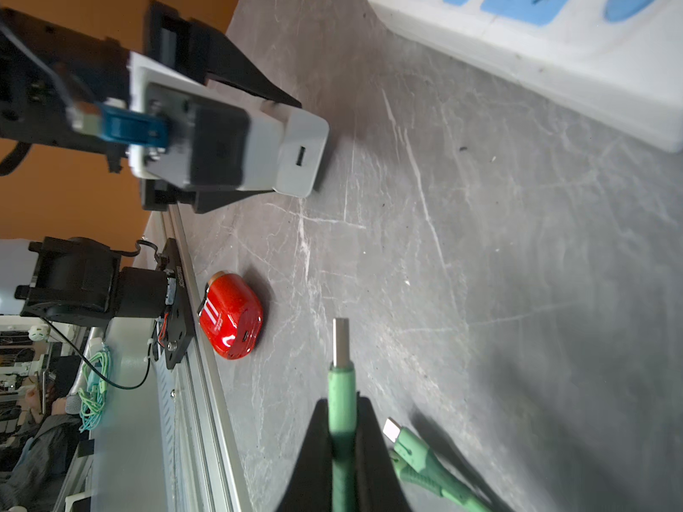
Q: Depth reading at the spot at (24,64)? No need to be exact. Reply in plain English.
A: Roughly 13 centimeters from the viewpoint.
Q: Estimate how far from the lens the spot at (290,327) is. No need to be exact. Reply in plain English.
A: That's 22 centimeters.
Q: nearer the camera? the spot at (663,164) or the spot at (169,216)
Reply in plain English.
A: Pretty sure it's the spot at (663,164).
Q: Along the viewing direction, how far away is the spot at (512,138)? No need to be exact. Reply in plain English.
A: Roughly 13 centimeters from the viewpoint.
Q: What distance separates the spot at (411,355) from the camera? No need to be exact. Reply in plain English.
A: Close to 15 centimeters.
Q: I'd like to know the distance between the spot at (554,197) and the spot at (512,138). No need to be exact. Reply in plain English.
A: 3 centimeters or so.
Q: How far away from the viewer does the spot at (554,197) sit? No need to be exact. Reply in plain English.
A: About 11 centimeters from the camera.
